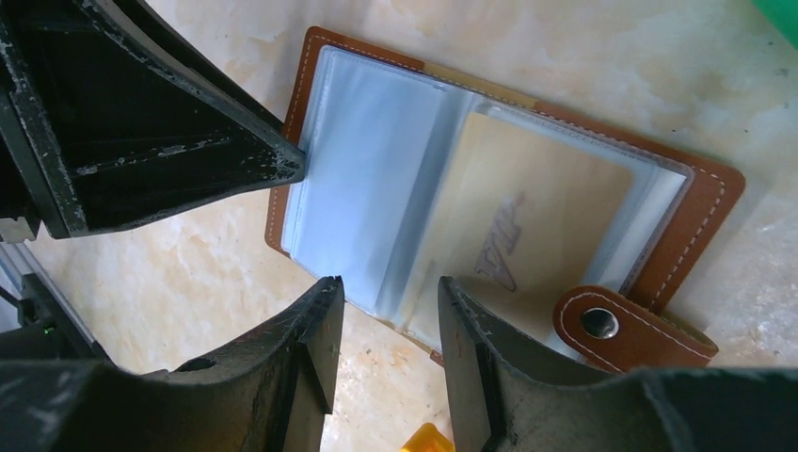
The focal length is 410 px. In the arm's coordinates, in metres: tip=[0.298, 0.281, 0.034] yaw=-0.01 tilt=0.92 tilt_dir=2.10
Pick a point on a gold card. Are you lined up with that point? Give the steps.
Gold card: at (533, 195)
Where the gripper would land, going straight down: (407, 278)
Error right in the image ≈ 0.046 m
Error up in the image ≈ 0.033 m
Image right, in the arm's axes = (cos(yaw), sin(yaw)) = (cos(-0.01), sin(-0.01)) = (1.000, -0.010)
Image up, in the arm's axes = (-sin(yaw), cos(yaw)) = (0.010, 1.000)
Move = error right × image right + error up × image up = 0.046 × (1.000, -0.010) + 0.033 × (0.010, 1.000) = (0.046, 0.033) m
New position = tip + move = (0.298, 0.281) + (0.046, 0.033) = (0.344, 0.314) m
Distance to move = √(0.046² + 0.033²) = 0.057 m
Lined up (within 0.02 m)? 0.057 ≥ 0.02, so no
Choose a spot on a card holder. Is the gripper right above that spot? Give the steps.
Card holder: at (383, 107)
Where the gripper would land, going straight down: (407, 278)
Error right in the image ≈ -0.008 m
Error up in the image ≈ 0.065 m
Image right, in the arm's axes = (cos(yaw), sin(yaw)) = (cos(-0.01), sin(-0.01)) = (1.000, -0.010)
Image up, in the arm's axes = (-sin(yaw), cos(yaw)) = (0.010, 1.000)
Move = error right × image right + error up × image up = -0.008 × (1.000, -0.010) + 0.065 × (0.010, 1.000) = (-0.007, 0.065) m
New position = tip + move = (0.298, 0.281) + (-0.007, 0.065) = (0.291, 0.346) m
Distance to move = √((-0.007)² + 0.065²) = 0.065 m
Lined up (within 0.02 m)? 0.065 ≥ 0.02, so no
